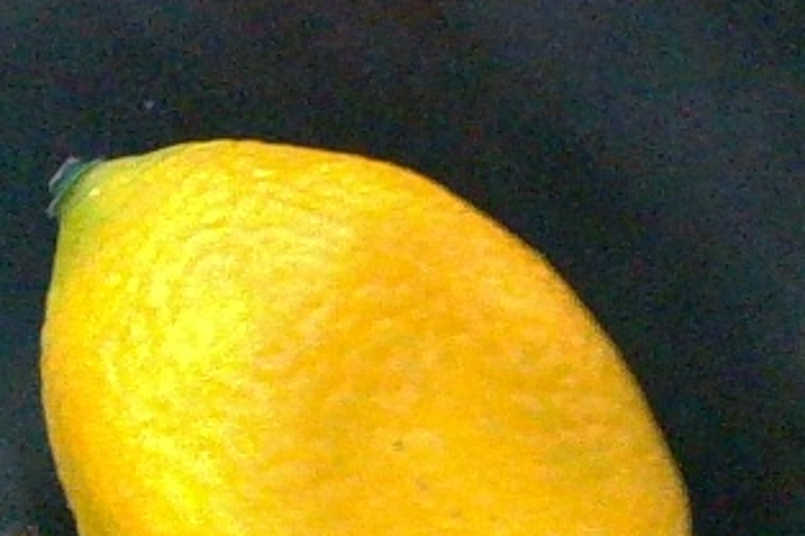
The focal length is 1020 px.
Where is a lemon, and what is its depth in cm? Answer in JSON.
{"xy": [370, 473], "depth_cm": 9.3}
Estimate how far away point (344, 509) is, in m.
0.093
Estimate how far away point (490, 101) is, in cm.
17.2
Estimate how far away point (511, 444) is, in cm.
9.7
